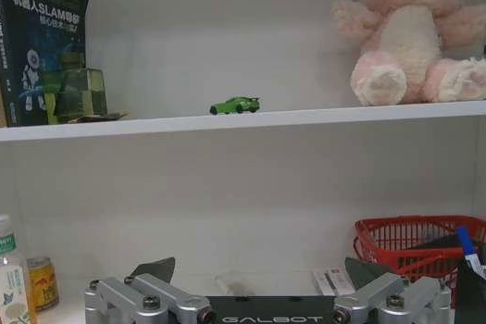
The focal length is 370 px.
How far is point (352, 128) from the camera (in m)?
0.720
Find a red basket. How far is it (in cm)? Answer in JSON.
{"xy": [408, 230], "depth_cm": 75.1}
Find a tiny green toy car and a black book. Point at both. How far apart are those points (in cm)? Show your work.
Tiny green toy car: at (239, 105), depth ≈ 53.6 cm
Black book: at (35, 6), depth ≈ 59.3 cm
Offset in the image plane ≈ 37.8 cm
Depth offset = 59.3 − 53.6 = 5.7 cm
Straight-line distance = √(offset in the image plane² + depth offset²) = √(37.8² + 5.7²) = 38.2 cm
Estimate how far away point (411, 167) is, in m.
0.733
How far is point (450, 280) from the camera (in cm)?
59.1
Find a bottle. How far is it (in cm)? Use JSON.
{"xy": [5, 267], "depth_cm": 57.9}
